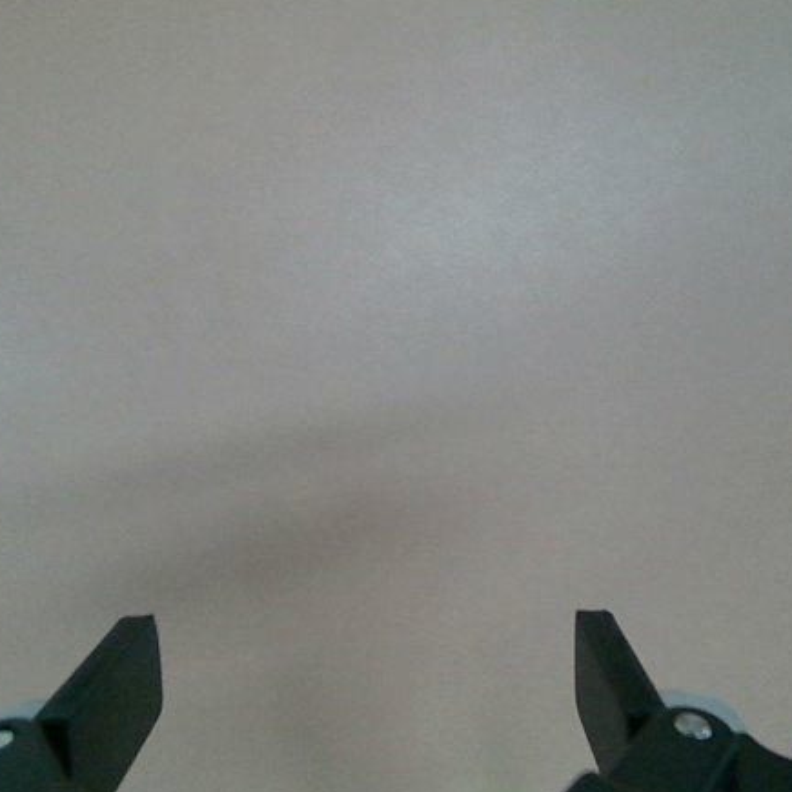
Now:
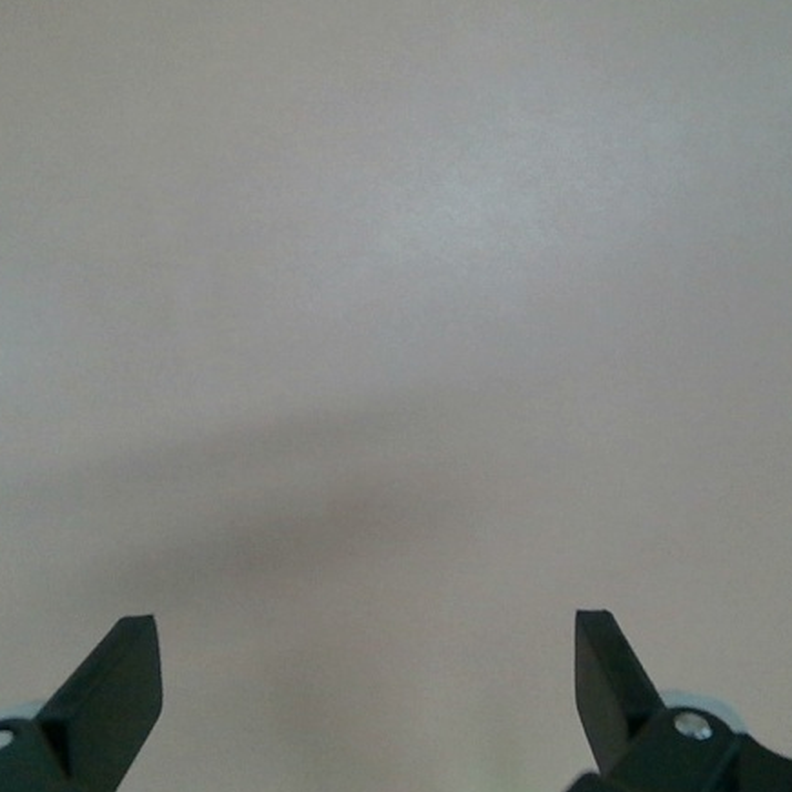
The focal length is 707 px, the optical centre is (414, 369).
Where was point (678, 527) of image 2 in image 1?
[677, 536]
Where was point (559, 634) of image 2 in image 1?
[560, 637]
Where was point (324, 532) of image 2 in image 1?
[327, 540]
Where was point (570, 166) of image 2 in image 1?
[572, 179]
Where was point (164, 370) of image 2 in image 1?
[169, 379]
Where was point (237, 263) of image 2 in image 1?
[242, 273]
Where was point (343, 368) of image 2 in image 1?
[346, 378]
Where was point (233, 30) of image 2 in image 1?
[239, 42]
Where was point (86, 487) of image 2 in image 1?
[90, 494]
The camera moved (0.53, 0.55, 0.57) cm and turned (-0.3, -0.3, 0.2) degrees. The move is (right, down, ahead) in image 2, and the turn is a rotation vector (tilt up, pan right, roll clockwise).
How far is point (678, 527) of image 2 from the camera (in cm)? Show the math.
In image 1: (677, 536)
Lens distortion: small
With the camera's turn undone = (677, 536) rotated by (0.3, 0.3, -0.2) degrees = (681, 531)
Disparity in y = 531 - 527 = 4 px, too small to triangulate
Depth ~ 65.2 cm
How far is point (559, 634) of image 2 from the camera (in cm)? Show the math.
In image 1: (560, 637)
Lens distortion: small
With the camera's turn undone = (560, 637) rotated by (0.3, 0.3, -0.2) degrees = (565, 633)
Disparity in x = 565 - 559 = 6 px, too small to triangulate
Depth ~ 66.1 cm
